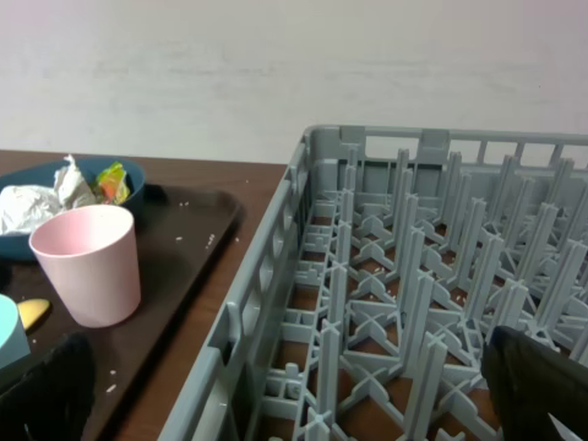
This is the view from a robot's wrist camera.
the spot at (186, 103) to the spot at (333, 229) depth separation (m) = 0.18
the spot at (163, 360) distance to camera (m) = 0.30
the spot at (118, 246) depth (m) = 0.29
